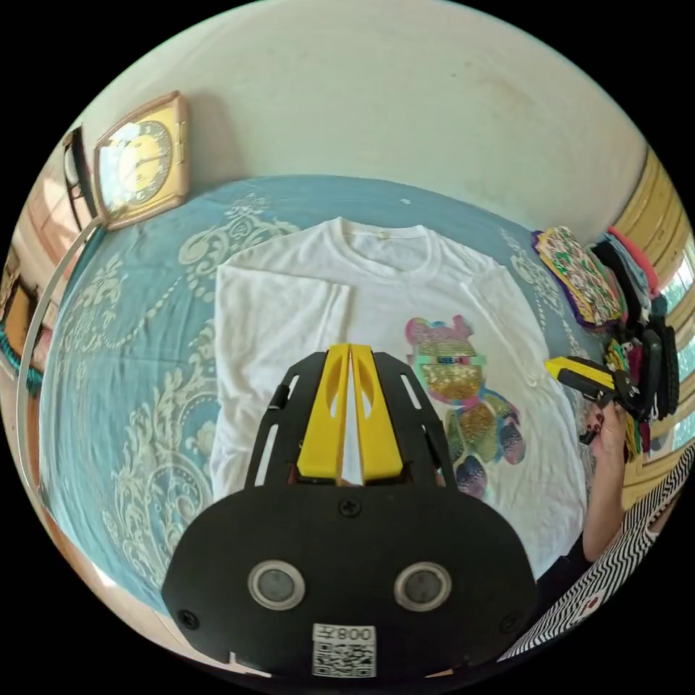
How far away does the spot at pixel 350,475 sit from the point where this was shot? Answer in cm. Digits only.
21.7

Does the spot at pixel 226,436 appear closer to the camera than the spot at pixel 337,276 in this picture? True or false?
true

Identify whichever of the spot at pixel 239,443 and the spot at pixel 284,530 lies farther from the camera.
spot at pixel 239,443

